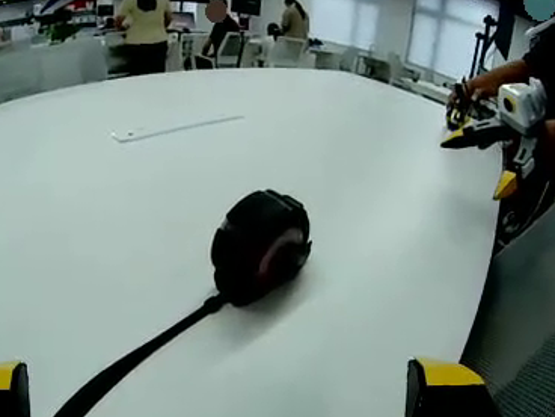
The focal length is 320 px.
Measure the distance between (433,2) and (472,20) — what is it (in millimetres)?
794

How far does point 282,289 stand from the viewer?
290mm

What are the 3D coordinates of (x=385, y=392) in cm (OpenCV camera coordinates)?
(8.9, 14.2, 21.2)

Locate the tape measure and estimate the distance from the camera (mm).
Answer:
(261, 245), 230 mm

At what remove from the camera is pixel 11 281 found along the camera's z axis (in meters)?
0.221

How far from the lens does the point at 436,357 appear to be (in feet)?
0.798

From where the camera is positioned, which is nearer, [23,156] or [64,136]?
[23,156]

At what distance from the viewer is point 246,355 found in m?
0.225

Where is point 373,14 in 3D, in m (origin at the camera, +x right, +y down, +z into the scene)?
(1.986, -3.725, 5.220)

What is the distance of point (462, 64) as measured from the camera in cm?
449.9

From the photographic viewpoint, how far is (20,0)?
405.7 centimetres

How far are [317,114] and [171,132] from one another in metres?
0.427

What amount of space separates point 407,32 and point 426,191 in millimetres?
5888

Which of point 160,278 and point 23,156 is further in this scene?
point 23,156

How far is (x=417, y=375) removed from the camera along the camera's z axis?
3.59 inches

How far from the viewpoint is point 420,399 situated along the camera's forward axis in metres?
0.079

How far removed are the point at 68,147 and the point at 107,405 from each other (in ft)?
1.547

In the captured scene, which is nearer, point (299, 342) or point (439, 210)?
point (299, 342)
